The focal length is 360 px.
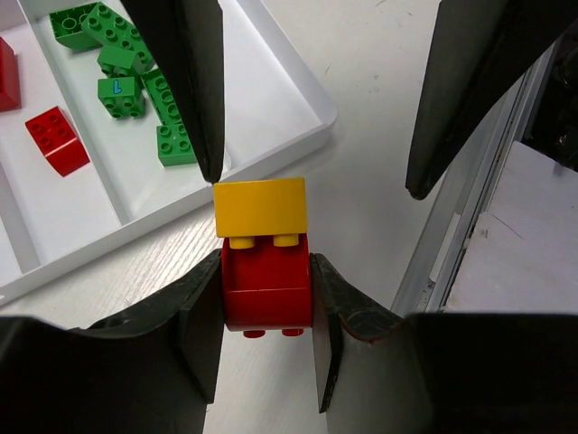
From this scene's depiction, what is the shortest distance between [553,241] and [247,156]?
30.4 centimetres

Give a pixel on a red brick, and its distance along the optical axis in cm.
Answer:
[58,140], 30.8 cm

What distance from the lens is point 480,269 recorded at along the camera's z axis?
0.323 m

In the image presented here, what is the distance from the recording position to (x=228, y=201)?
0.410ft

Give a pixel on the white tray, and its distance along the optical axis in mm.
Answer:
(270, 99), 358 mm

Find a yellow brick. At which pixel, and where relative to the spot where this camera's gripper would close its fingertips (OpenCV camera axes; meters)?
(260, 206), offset (-0.002, -0.022, -0.025)

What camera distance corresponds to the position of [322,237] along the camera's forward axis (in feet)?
1.067

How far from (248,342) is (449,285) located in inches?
7.61

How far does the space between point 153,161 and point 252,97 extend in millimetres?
117

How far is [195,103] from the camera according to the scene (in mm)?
106

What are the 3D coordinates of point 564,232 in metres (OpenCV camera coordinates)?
(0.274, 0.012, 0.340)

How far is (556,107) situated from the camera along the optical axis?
375 mm

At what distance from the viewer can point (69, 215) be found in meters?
0.311

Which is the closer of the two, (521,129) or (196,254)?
(196,254)

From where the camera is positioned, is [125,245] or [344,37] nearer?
[125,245]

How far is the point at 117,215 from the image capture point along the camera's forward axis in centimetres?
28.8

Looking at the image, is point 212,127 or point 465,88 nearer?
point 465,88

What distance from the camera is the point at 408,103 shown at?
1.218ft

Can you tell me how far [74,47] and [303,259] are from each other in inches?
13.97

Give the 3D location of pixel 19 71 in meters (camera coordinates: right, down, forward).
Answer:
(-0.258, -0.146, 0.344)
